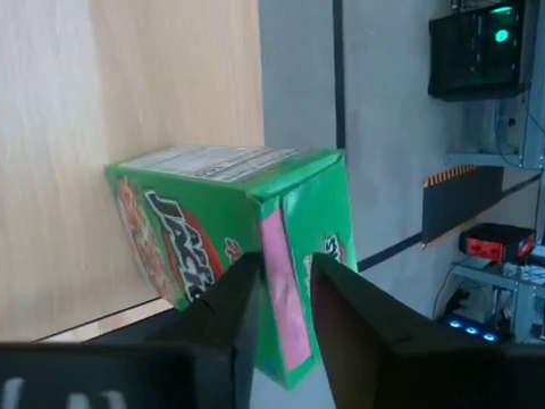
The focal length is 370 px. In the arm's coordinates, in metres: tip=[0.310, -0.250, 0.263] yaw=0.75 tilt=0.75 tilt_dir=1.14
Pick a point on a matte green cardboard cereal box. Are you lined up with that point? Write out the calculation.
Matte green cardboard cereal box: pixel (225, 243)
Where the gripper would land if it went straight down: (277, 267)
Offset right in the picture ≈ -0.005 m
Offset up in the picture ≈ 0.005 m
Picture right, in the arm's axes = (cos(yaw), sin(yaw)) = (cos(0.75), sin(0.75)) = (0.732, 0.682)
Picture up, in the arm's axes = (-sin(yaw), cos(yaw)) = (-0.682, 0.732)
Move = offset right · picture right + offset up · picture up = -0.005 · (0.732, 0.682) + 0.005 · (-0.682, 0.732) = (-0.007, 0.000) m
Target = tip + move = (0.310, -0.250) + (-0.007, 0.000) = (0.303, -0.250) m
Length of the move = √((-0.007)² + 0.000²) = 0.007 m
Lined up (within 0.02 m)? 0.007 < 0.02, so yes
